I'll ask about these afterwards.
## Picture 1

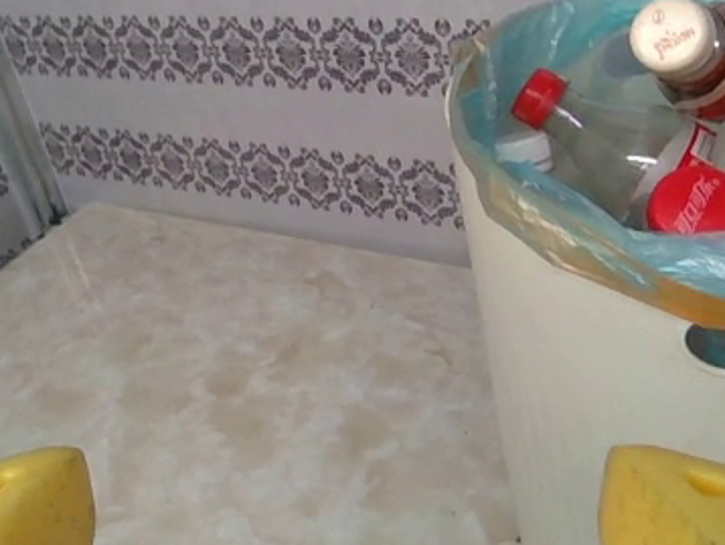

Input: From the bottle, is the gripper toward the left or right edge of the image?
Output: Left
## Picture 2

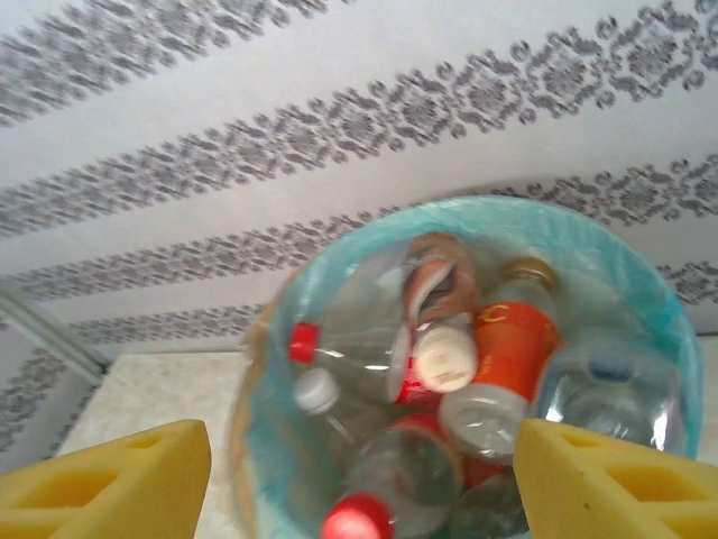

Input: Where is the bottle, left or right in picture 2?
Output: Right
